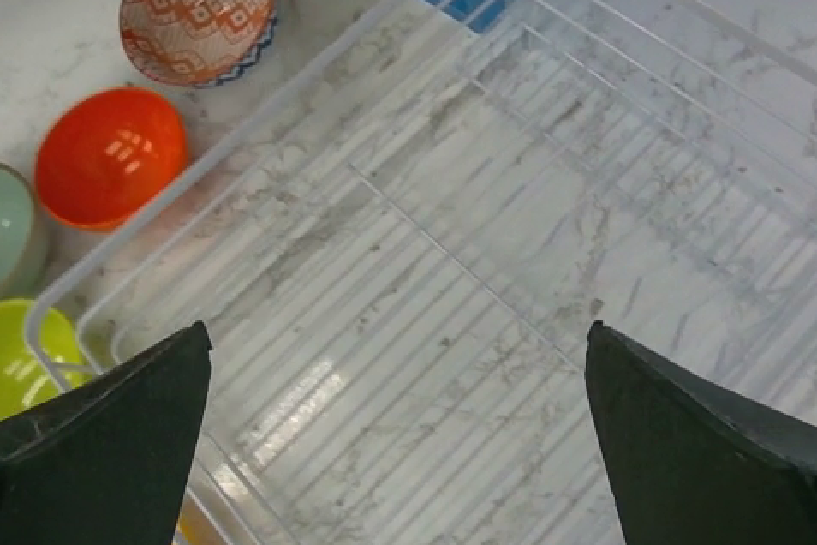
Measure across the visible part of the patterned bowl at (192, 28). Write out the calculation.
True size ≈ 10.7 cm
Opposite edges: (122, 5), (273, 5)
Size in pixels = 273 - 122 = 151 px
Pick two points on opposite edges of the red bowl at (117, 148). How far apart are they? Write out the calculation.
True size ≈ 11.3 cm
Opposite edges: (46, 210), (169, 102)
Size in pixels = √((169 - 46)² + (210 - 102)²) = 164 px
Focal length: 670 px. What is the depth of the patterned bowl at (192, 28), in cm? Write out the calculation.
Depth = focal length × true size / size in pixels = 670 × 10.7 / 151 = 47.5 cm
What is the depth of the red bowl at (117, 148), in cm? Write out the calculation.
Depth = focal length × true size / size in pixels = 670 × 11.3 / 164 = 46.2 cm
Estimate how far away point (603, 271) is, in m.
0.447
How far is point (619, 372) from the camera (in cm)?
12.8
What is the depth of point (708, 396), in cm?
10.2
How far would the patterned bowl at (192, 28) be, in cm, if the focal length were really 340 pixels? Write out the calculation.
Depth = focal length × true size / size in pixels = 340 × 10.7 / 151 = 24.1 cm
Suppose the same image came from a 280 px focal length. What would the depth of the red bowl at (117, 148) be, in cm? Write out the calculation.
Depth = focal length × true size / size in pixels = 280 × 11.3 / 164 = 19.3 cm
